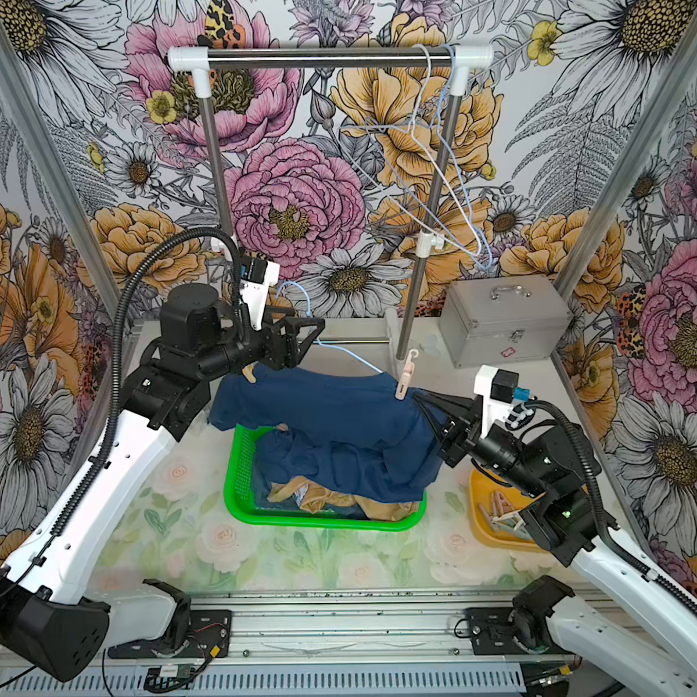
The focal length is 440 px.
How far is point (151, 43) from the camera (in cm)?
77.4
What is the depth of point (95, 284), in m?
1.126
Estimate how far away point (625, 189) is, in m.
0.943
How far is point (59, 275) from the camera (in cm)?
97.3
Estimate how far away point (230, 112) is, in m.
0.860
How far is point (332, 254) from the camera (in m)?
1.113
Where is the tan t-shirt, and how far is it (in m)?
(312, 499), 0.804 m
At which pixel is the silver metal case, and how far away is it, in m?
(514, 327), 1.049 m
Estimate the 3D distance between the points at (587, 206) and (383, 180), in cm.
48.1
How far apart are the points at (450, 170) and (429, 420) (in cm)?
60.4
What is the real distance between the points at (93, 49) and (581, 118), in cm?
92.6
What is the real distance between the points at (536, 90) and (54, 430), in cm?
118.4
